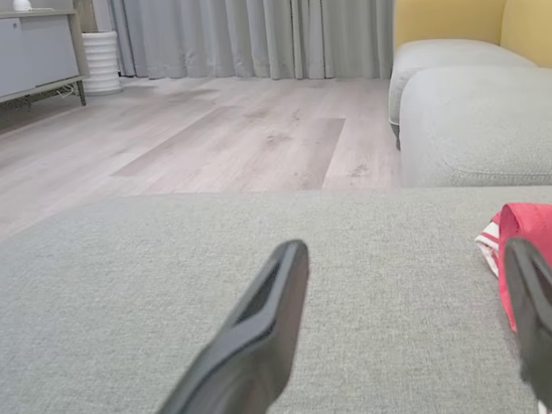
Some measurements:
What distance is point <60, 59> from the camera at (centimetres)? 285 centimetres
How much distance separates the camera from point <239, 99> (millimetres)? 3062 millimetres
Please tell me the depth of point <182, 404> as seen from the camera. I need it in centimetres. 7 centimetres
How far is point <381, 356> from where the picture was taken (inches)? 10 inches
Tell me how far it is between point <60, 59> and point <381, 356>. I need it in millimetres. 2954 millimetres
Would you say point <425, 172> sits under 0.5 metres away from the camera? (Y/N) N
